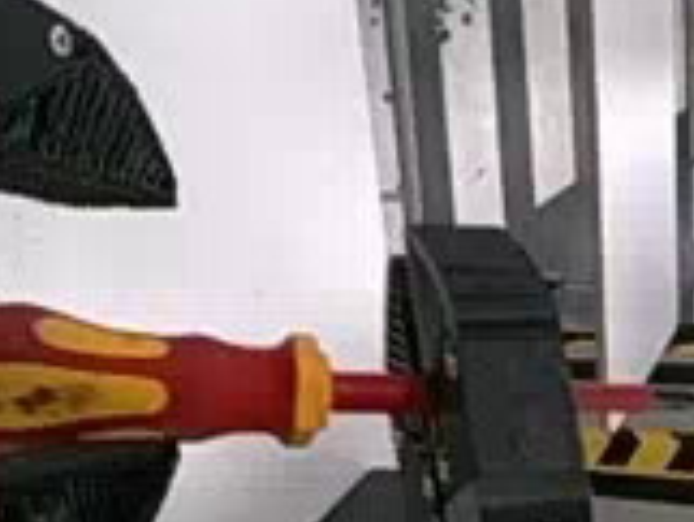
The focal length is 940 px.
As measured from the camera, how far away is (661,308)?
1.652 metres

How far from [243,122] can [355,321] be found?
17.5cm

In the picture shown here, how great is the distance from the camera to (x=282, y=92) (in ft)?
1.884

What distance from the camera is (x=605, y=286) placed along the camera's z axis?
4.248ft

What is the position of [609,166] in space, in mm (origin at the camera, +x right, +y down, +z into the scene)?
(377, -135, 1305)

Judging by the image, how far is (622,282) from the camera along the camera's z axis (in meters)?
1.396

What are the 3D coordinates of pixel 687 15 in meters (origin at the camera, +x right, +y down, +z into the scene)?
(2.248, -1.621, 6.004)

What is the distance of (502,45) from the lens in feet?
9.900

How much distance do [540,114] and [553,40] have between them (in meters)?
0.336

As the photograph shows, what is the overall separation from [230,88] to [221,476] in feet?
0.699

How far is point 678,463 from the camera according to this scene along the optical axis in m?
2.389

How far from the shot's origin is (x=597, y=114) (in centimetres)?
124.1

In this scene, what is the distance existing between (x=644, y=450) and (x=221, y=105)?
86.45 inches

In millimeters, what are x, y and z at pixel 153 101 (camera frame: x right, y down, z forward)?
(-91, -76, 475)

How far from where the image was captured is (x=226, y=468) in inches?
20.70

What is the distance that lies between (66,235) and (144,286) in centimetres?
5.4

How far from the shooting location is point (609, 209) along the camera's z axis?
1312mm
